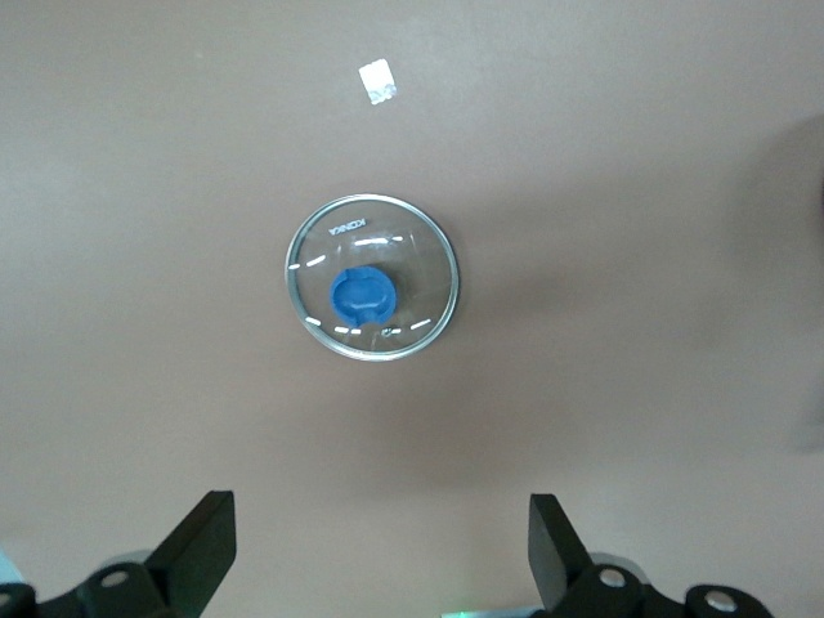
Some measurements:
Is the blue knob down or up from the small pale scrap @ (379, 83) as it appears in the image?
Down
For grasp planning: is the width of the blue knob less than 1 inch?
No
